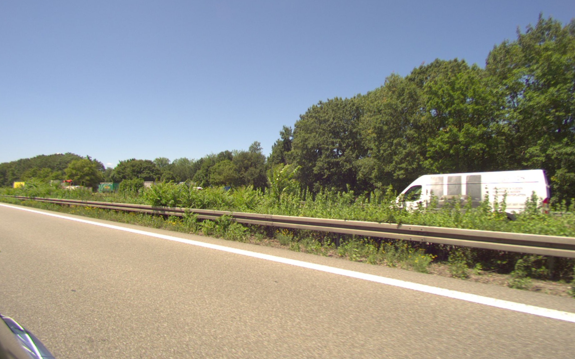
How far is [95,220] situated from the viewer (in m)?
14.4

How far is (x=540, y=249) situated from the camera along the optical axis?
490 cm

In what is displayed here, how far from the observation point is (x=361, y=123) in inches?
1822

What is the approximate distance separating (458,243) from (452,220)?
55cm

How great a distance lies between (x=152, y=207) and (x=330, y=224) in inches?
339

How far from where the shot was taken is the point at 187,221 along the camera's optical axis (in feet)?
36.3

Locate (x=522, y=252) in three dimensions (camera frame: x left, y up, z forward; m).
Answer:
(-4.04, -1.22, 5.53)

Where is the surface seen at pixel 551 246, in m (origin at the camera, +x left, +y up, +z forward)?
(-3.99, -0.99, 4.85)

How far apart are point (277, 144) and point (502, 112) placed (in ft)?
157

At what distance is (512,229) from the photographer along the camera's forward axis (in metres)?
5.21

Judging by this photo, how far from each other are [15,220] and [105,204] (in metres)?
3.69

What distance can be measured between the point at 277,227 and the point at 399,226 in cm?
459

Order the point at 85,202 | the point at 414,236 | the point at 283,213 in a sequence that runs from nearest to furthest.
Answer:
the point at 414,236, the point at 283,213, the point at 85,202

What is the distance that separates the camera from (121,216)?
48.9 ft

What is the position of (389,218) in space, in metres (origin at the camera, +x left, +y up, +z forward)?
(-2.17, -0.80, 6.81)

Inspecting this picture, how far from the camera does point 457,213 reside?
707cm

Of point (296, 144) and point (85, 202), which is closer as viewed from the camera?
point (85, 202)

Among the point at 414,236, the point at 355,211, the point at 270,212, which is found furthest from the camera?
the point at 270,212

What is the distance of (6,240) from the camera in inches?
356

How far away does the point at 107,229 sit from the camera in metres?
11.2

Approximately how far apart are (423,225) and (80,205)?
1994 cm

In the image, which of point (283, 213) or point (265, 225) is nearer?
point (283, 213)

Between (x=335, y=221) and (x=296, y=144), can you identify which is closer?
(x=335, y=221)
